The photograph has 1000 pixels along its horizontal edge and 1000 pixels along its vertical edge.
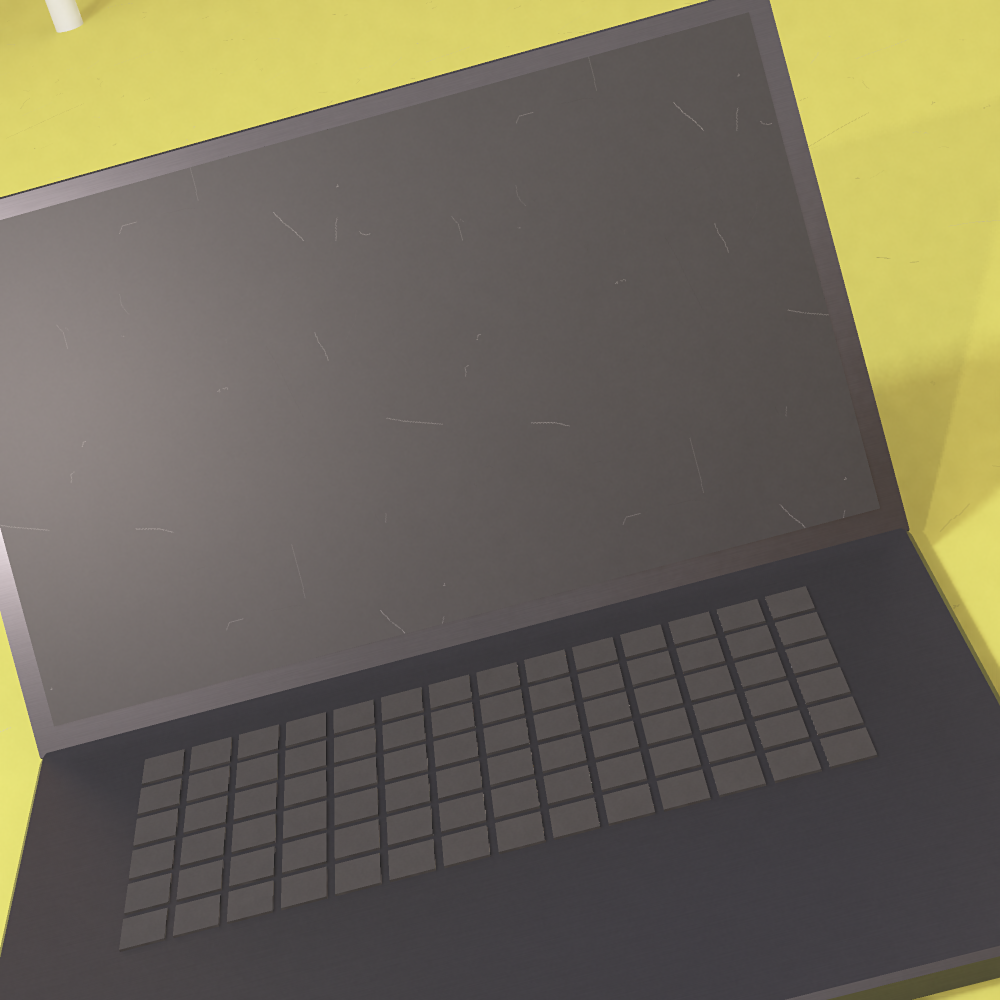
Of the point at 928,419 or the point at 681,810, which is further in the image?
the point at 928,419

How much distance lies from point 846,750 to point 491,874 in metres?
0.125

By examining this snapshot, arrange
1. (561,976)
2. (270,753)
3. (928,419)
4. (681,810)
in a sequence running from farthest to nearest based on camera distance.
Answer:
(928,419), (270,753), (681,810), (561,976)

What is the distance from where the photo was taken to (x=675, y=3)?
152.1cm

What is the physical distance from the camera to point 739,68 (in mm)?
774

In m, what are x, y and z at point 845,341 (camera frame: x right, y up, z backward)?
(0.135, 0.062, -0.776)

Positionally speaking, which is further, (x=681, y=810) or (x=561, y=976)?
(x=681, y=810)

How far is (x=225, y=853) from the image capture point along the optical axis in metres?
0.706

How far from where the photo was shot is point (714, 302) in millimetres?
777

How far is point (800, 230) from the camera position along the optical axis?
2.543ft

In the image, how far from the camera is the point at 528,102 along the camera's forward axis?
77.8 cm

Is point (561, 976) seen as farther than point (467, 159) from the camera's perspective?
No

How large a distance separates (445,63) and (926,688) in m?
0.964

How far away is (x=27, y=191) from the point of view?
789mm

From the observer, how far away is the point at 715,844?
2.107ft

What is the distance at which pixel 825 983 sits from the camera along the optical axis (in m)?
0.577

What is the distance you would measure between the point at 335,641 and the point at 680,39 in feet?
0.892

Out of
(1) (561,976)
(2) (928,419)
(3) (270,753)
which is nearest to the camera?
(1) (561,976)

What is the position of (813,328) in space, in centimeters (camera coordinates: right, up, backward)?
(12.2, 6.7, -77.6)

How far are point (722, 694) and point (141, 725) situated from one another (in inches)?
9.35

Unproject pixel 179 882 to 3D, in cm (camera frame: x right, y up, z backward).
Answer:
(-11.2, -13.4, -69.6)

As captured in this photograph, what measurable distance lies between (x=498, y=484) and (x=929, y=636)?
0.179m

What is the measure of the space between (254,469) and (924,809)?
30.1cm
